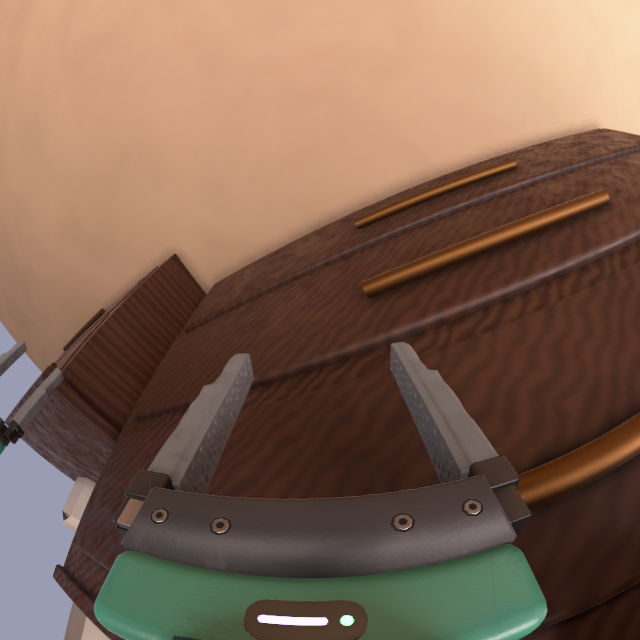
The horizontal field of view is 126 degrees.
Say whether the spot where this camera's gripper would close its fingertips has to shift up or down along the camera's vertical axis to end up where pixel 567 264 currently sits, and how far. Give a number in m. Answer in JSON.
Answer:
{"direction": "up", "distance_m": 0.080}

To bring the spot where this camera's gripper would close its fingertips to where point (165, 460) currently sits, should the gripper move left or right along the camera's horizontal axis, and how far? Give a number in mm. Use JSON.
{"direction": "left", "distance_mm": 51}

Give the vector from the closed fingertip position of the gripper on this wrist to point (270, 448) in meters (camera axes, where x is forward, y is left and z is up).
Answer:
(0.068, 0.044, -0.088)

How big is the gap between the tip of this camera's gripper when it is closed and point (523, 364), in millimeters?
146

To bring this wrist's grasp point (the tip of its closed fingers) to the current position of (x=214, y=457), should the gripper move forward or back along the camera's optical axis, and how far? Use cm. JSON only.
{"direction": "back", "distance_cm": 6.8}

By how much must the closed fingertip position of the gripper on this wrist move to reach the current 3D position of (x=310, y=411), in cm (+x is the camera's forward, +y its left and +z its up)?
(8.2, 0.9, -5.6)

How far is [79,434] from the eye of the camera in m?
0.451

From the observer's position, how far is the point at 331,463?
19.6cm

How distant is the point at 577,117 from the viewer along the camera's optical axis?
454 millimetres

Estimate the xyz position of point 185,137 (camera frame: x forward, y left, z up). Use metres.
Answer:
(0.618, 0.361, 0.490)

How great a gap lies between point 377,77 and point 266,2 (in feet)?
1.156

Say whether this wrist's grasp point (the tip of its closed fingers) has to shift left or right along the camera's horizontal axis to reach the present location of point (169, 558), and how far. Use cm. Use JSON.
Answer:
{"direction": "left", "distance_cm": 3.0}

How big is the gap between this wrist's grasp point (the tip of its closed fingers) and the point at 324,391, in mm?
102

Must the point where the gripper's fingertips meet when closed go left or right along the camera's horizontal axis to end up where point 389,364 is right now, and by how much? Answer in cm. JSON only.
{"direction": "right", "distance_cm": 6.4}

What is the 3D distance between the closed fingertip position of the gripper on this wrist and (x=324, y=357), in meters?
0.138

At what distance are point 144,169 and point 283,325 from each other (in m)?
0.699

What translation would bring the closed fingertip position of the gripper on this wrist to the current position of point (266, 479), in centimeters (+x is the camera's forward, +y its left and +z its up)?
(4.3, 4.4, -10.5)

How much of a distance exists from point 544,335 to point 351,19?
0.767m

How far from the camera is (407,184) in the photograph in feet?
2.201

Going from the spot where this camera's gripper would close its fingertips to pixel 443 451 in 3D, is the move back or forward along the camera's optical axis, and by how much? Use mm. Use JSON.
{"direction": "back", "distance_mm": 85}
